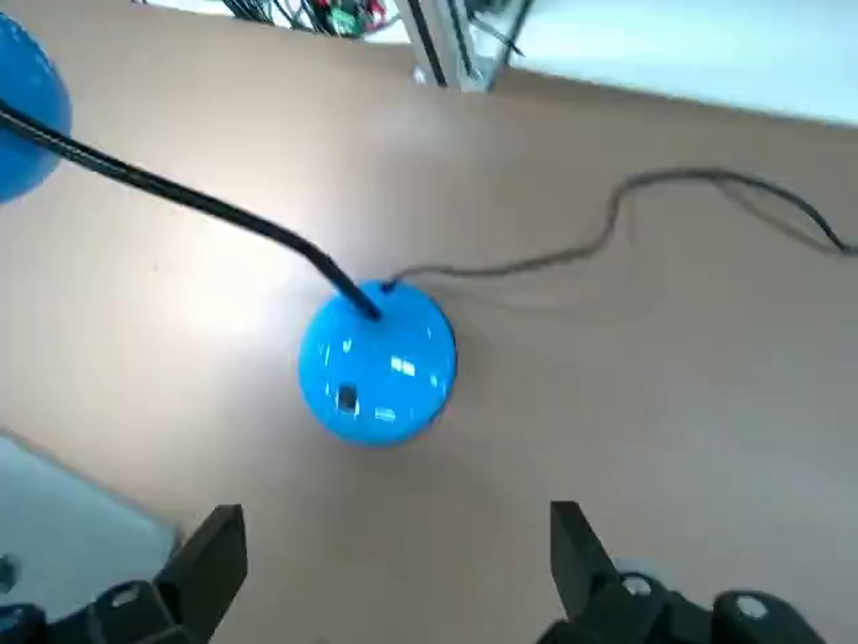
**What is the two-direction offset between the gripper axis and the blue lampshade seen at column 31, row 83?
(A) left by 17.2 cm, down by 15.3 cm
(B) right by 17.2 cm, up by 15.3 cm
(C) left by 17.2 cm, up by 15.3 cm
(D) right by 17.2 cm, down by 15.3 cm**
C

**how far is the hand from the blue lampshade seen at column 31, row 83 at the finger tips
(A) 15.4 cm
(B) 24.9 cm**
B

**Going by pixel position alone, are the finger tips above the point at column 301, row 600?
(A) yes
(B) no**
A

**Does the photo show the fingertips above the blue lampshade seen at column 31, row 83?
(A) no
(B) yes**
A

